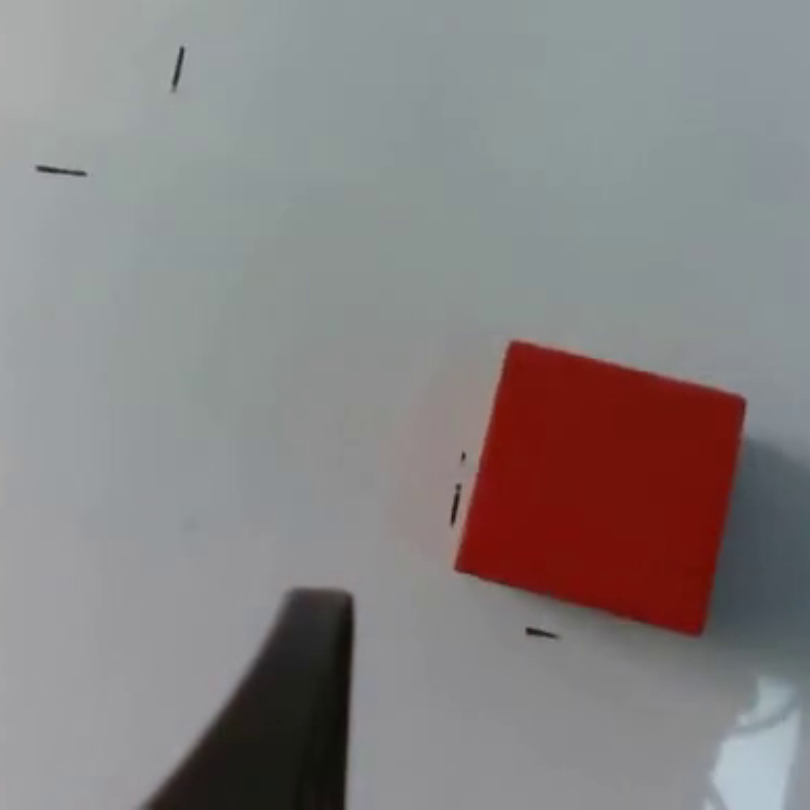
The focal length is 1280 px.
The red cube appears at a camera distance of 0.26 m.
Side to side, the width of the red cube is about 0.05 m.
